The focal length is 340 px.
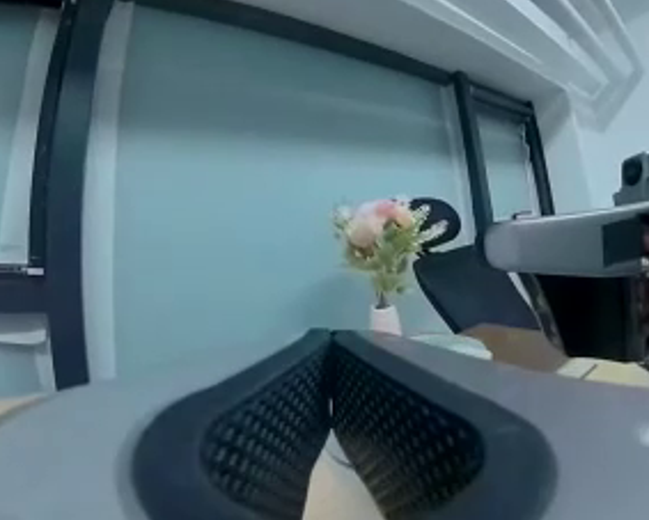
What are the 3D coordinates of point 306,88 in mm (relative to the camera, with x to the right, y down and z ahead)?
(-69, -621, 1148)

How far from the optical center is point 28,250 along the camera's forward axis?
0.656 meters

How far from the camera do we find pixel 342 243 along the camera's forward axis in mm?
607

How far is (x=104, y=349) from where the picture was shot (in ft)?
2.679

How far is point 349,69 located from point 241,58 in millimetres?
482

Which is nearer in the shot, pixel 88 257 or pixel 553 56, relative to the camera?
pixel 88 257

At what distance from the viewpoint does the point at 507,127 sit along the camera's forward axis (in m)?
1.992

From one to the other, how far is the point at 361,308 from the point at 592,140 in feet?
7.440

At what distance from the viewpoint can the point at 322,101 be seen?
118.7cm

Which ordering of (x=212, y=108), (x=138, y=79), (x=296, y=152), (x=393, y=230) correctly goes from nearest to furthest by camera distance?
(x=393, y=230)
(x=138, y=79)
(x=212, y=108)
(x=296, y=152)

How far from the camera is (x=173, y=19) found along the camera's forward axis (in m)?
0.866

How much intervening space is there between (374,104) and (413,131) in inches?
9.79

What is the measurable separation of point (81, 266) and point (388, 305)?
2.208ft

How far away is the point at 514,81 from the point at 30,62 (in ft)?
7.385

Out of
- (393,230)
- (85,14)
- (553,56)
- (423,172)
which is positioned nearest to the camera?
(393,230)

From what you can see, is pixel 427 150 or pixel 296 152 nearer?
pixel 296 152

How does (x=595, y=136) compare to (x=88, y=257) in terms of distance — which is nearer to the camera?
(x=88, y=257)

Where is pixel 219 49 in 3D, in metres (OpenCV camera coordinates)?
(-0.354, -0.674, 0.958)

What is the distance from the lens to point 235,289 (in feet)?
3.349

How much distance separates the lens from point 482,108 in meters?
1.799

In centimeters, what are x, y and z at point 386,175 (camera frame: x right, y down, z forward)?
(25.3, -33.8, 135.9)

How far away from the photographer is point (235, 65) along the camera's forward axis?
0.994 m

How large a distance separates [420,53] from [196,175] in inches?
45.11
